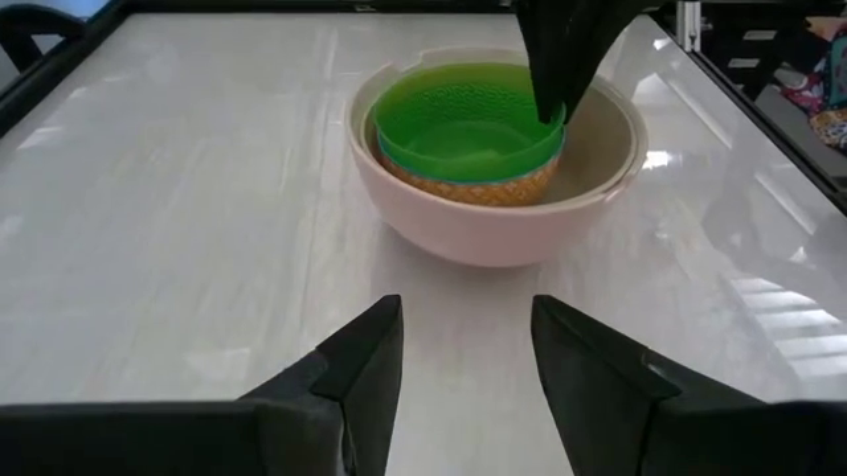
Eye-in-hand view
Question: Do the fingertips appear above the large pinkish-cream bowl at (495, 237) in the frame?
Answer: no

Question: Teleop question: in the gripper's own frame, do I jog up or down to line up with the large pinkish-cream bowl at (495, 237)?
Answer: down

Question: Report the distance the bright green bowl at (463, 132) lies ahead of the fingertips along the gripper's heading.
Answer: approximately 22.5cm

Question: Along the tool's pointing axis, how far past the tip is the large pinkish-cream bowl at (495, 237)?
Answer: approximately 12.8cm

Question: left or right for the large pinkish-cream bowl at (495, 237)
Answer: right

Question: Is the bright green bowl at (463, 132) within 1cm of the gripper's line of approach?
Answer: no

